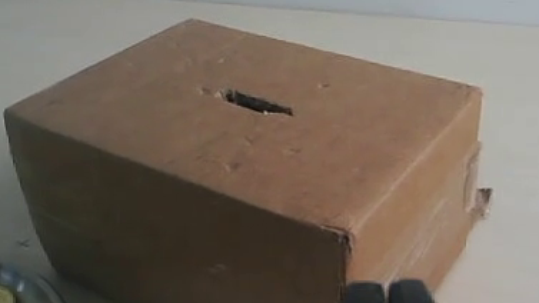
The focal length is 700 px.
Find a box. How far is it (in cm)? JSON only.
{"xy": [220, 176], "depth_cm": 28.7}
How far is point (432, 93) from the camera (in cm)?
34.3
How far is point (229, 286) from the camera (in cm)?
30.4
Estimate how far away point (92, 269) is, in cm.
36.5
